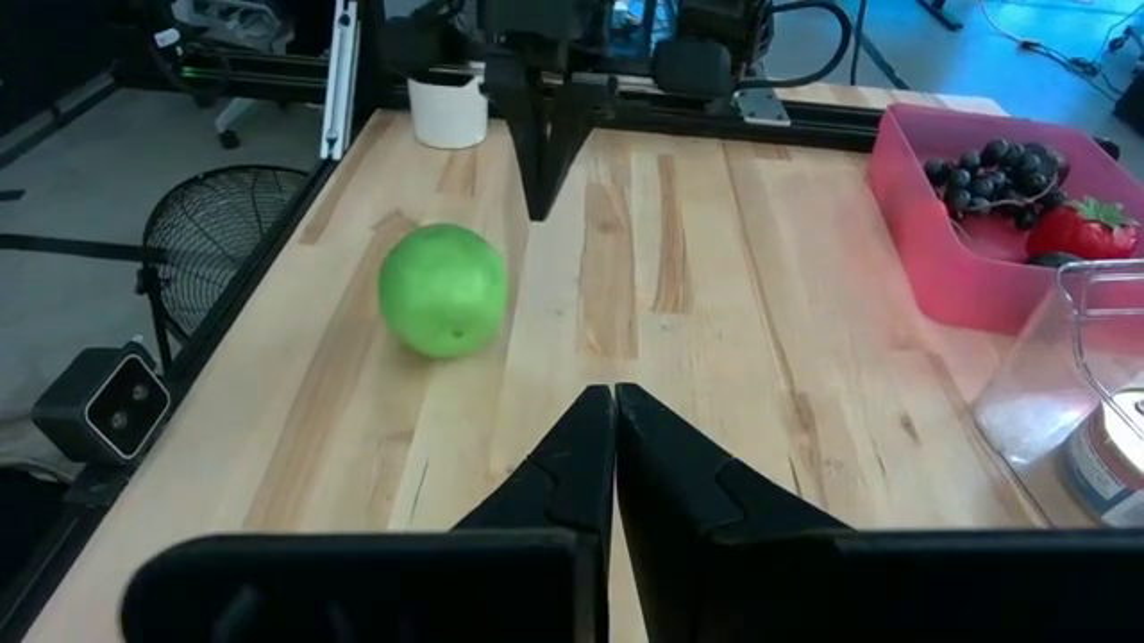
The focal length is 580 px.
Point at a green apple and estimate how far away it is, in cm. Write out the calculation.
Location: (442, 279)
Endpoints: (444, 224), (444, 358)
Size in the image = 358 − 224 = 134 px
Actual size ≈ 8.0 cm
Distance = focal length × actual size / size in the image = 580 × 8.0 / 134 = 34.6 cm
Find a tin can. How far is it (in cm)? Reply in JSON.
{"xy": [1101, 454], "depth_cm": 31.6}
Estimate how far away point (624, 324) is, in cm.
41.5
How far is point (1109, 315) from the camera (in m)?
0.35
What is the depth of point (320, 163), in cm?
54.0
